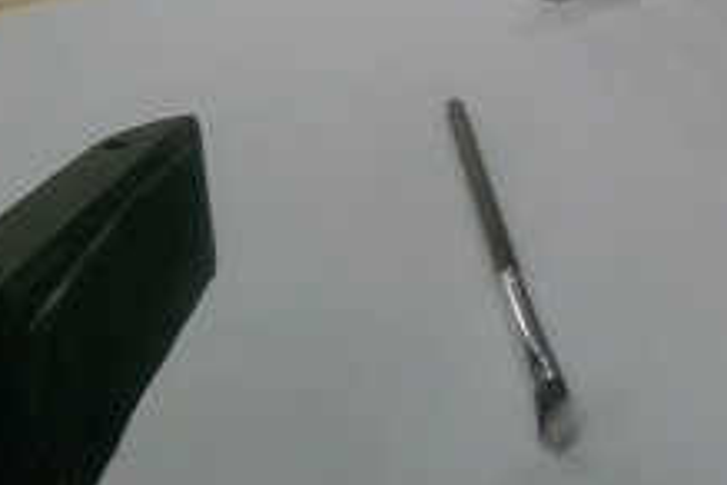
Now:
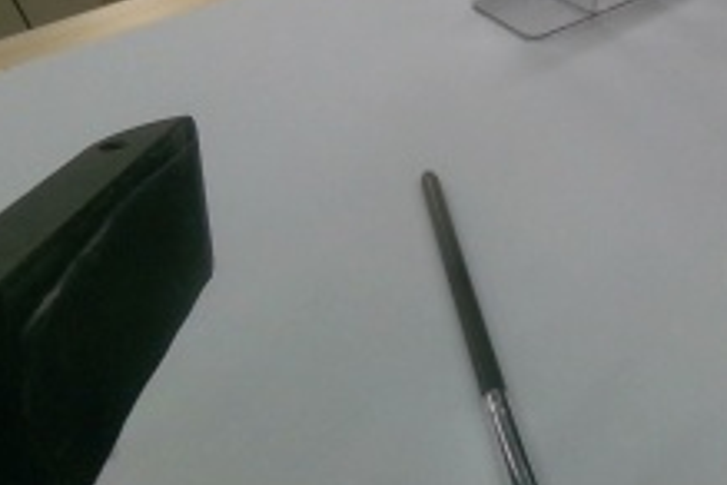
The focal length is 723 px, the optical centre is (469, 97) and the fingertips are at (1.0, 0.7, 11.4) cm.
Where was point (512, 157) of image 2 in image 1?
[533, 99]
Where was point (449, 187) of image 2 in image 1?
[475, 119]
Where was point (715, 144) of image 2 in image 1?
[720, 97]
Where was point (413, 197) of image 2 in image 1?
[439, 126]
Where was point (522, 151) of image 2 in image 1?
[542, 94]
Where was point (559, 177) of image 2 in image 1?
[575, 117]
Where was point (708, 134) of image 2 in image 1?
[715, 88]
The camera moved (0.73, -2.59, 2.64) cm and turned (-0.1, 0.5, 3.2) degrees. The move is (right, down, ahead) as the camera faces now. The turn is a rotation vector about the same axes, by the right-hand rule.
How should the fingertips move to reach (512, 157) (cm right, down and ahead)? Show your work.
Match in image 1: (533, 99)
Lens distortion: small
Without the rotation = (533, 99) rotated by (0.1, -0.5, -3.2) degrees = (527, 94)
Parallax in y = 94 - 157 = -63 px
Pixels from centre = 94 - 97 = -3 px
Depth = (focal length × move down - pixels from centre × move ahead) / parallax = (723 × (-2.59) - (-3) × 2.64) / (-63) = (-1872.57 - (-7.92)) / (-63) = -1864.65 / (-63) = 29.6 cm
Right of the camera = (x - centre x) × depth / focal length = (512 - 469) × 29.6 / 723 = 1.8 cm
Down from the camera = (y - centre y) × depth / focal length = (157 - 97) × 29.6 / 723 = 2.5 cm
From the fingertips = (right, down, depth) - fingertips = (1.8, 2.5, 29.6) - (1.0, 0.7, 11.4) = (0.8, 1.8, 18.2) cm
Between the fingers? no
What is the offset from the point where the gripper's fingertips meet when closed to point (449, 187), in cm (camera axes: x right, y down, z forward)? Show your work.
Match in image 1: (475, 119)
Lens distortion: small
Without the rotation = (475, 119) rotated by (0.1, -0.5, -3.2) degrees = (470, 118)
Parallax in y = 118 - 187 = -69 px
Pixels from centre = 118 - 97 = 21 px
Depth = (focal length × move down - pixels from centre × move ahead) / parallax = (723 × (-2.59) - 21 × 2.64) / (-69) = (-1872.57 - 55.44) / (-69) = -1928.01 / (-69) = 27.9 cm
Right of the camera = (x - centre x) × depth / focal length = (449 - 469) × 27.9 / 723 = -0.8 cm
Down from the camera = (y - centre y) × depth / focal length = (187 - 97) × 27.9 / 723 = 3.5 cm
From the fingertips = (right, down, depth) - fingertips = (-0.8, 3.5, 27.9) - (1.0, 0.7, 11.4) = (-1.8, 2.8, 16.5) cm
Between the fingers? no
